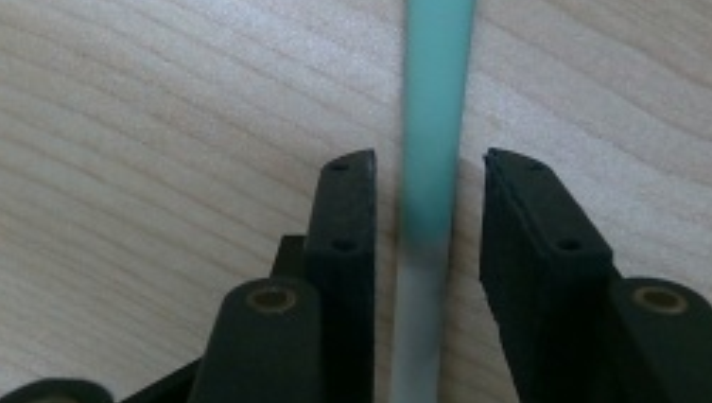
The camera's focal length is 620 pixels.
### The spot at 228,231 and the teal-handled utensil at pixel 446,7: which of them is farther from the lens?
the spot at 228,231

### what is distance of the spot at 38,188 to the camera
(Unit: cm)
approx. 12.0 centimeters

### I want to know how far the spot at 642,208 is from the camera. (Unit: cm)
approx. 11.7 centimeters

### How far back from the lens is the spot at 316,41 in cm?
approx. 11.7 centimeters

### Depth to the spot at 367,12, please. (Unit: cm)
approx. 11.6 centimeters

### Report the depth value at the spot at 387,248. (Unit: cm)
approx. 10.1 centimeters

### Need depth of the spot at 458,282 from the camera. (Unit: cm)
approx. 10.2 centimeters

